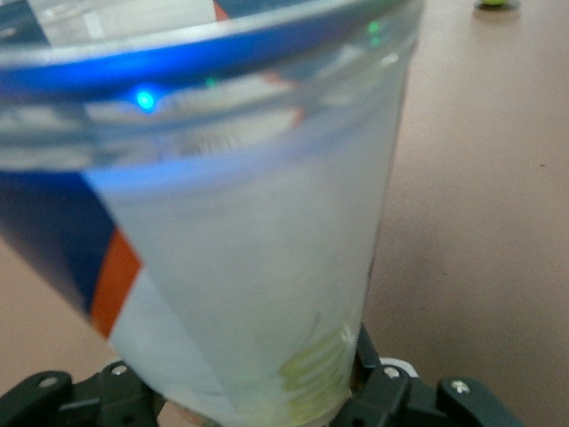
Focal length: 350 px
Q1. Estimate how far from the lens the spot at (198, 327) is. (in cm)
A1. 6.5

Q2. Estimate how far from the lens the spot at (95, 22) is. (in cm)
A2. 16.7

Q3. Estimate how far from the lens the spot at (544, 357) is. (in cm)
A3. 20.0

Q4. Estimate how far from the lens the spot at (91, 274) is. (in cm)
A4. 6.6

